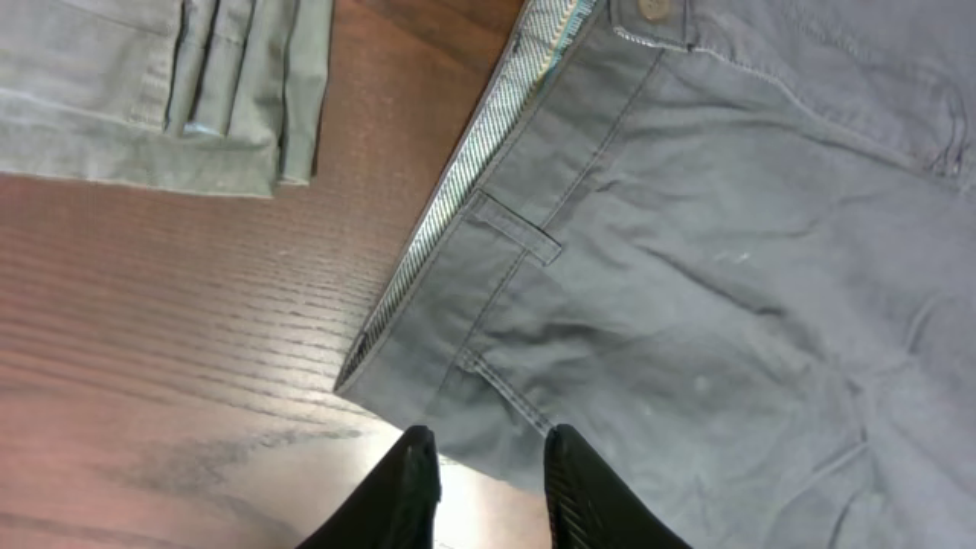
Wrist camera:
- Is the grey cloth located at 693,290 on the left or right of the gripper as seen in the photo?
= right
- How much approach distance remains between the fingertips and the grey cloth located at 693,290? In meters, please. Leave out the unit.
= 0.16
